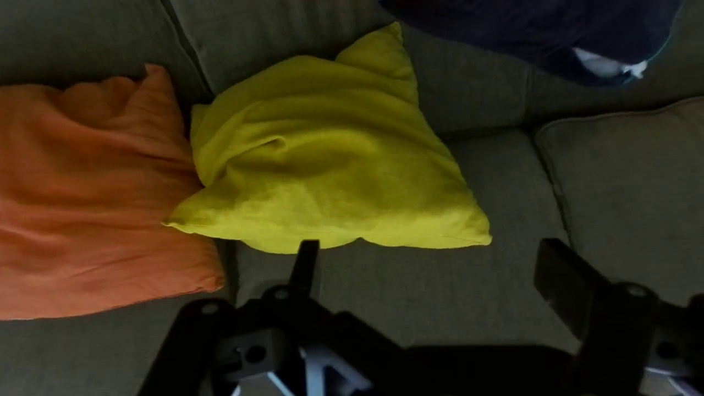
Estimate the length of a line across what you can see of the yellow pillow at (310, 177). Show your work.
Actual size ≈ 38.6 cm
Endpoints: (170, 225), (435, 135)
Size in the image = sqrt((435 - 170)^2 + (225 - 135)^2) = 280 px
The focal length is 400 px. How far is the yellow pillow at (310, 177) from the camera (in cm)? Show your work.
Distance from the camera = focal length * actual size / size in the image = 400 * 38.6 / 280 = 55.1 cm
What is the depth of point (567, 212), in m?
0.646
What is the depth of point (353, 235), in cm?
53.4
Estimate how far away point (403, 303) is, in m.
0.620
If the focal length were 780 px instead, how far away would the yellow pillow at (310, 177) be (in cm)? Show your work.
Distance from the camera = focal length * actual size / size in the image = 780 * 38.6 / 280 = 107.5 cm
